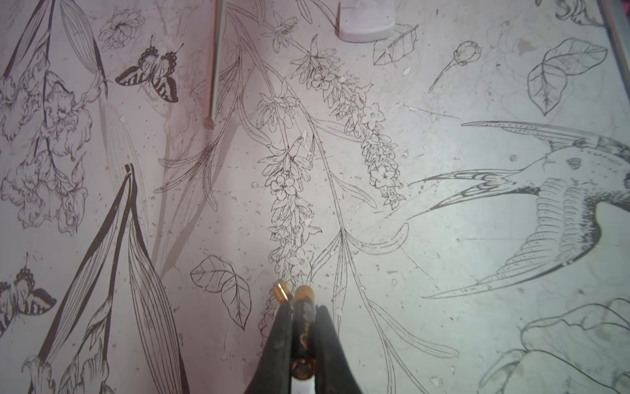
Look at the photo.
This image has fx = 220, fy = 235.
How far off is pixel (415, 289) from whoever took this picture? 6.5 inches.
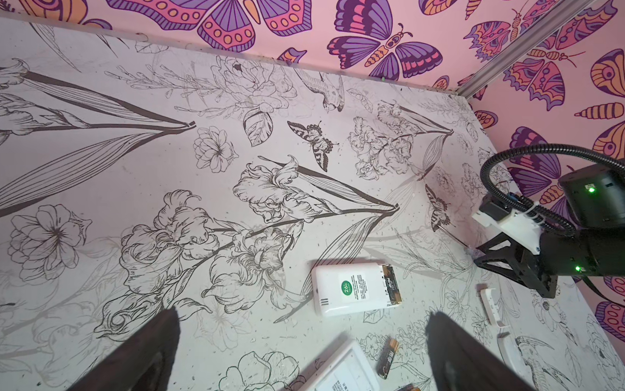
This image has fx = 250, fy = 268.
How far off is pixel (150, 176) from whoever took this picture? 10.9 inches.
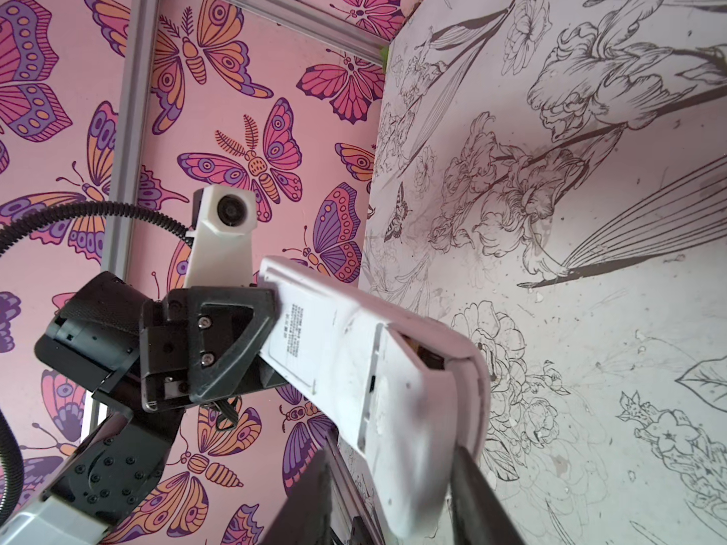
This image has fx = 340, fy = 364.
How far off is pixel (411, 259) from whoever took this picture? 17.5 inches.
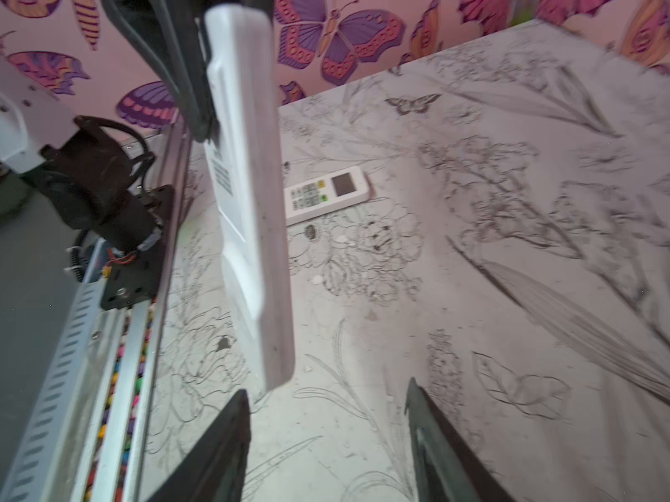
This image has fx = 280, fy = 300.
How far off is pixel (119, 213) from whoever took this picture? 13.1 inches.
